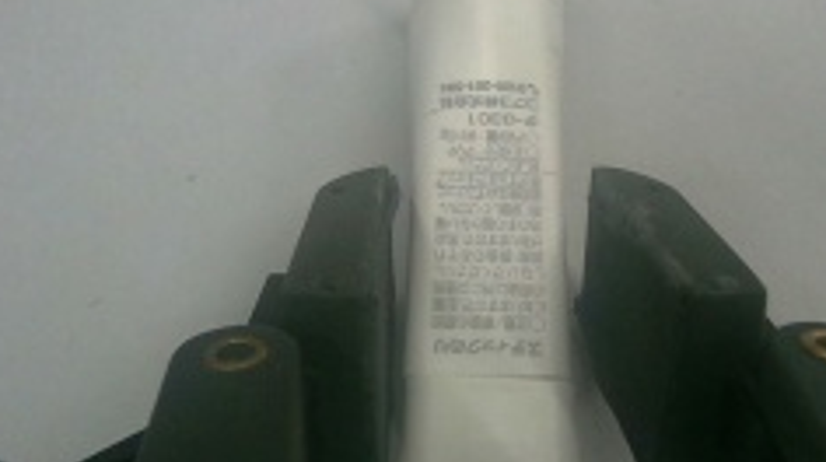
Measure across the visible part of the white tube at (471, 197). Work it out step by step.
Physical span ≈ 1.7 cm
Edge pixels: (414, 197), (561, 197)
Apparent span = 561 - 414 = 147 px
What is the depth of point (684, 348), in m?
0.071
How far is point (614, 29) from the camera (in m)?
0.137
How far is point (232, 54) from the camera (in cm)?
13.2
